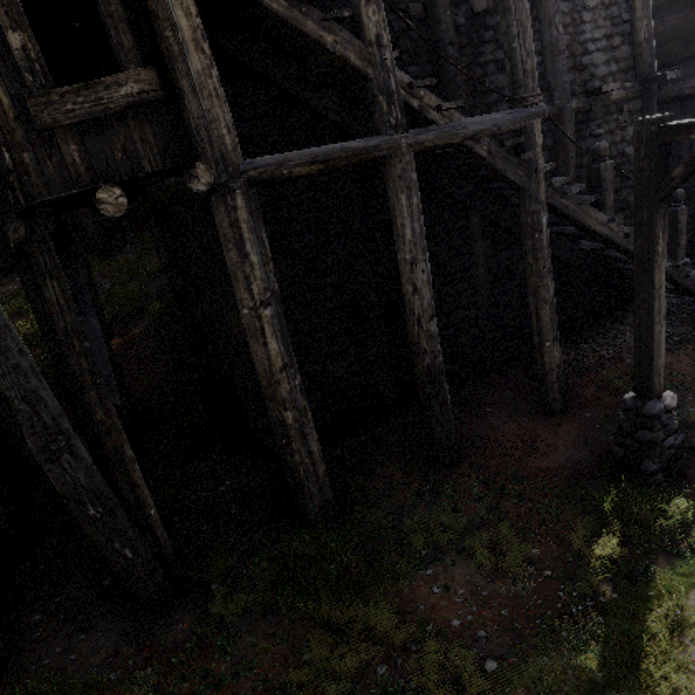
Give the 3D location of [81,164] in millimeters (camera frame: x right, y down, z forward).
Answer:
(-2826, -1919, 6207)

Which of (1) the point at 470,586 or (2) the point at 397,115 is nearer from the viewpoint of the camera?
(1) the point at 470,586

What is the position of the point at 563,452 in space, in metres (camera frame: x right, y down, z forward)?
(3.62, 1.78, 8.44)

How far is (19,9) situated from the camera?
579 centimetres

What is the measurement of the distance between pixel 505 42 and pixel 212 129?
177 inches

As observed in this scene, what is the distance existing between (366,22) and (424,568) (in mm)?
6864

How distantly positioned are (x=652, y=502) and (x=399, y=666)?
383cm

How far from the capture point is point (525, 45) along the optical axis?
308 inches

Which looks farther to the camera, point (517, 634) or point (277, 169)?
point (277, 169)

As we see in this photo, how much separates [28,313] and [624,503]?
52.8 ft

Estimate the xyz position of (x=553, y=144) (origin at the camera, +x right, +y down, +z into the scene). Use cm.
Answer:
(424, -407, 1098)

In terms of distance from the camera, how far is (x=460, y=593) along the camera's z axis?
607 centimetres

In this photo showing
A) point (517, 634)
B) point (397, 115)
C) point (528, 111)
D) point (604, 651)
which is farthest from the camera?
point (528, 111)

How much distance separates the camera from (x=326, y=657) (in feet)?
18.1

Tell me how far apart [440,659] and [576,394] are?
21.1 feet

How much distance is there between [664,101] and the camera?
14.4 meters

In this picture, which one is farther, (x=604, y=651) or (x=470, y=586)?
(x=470, y=586)

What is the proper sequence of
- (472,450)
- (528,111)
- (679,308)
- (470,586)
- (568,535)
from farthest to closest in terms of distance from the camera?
(679,308), (472,450), (528,111), (568,535), (470,586)

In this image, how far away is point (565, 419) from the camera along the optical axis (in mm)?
9333

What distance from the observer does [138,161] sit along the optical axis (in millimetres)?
6431

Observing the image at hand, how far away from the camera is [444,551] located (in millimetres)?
6831

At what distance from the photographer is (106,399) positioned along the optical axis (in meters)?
6.69

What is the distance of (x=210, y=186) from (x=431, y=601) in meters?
5.58
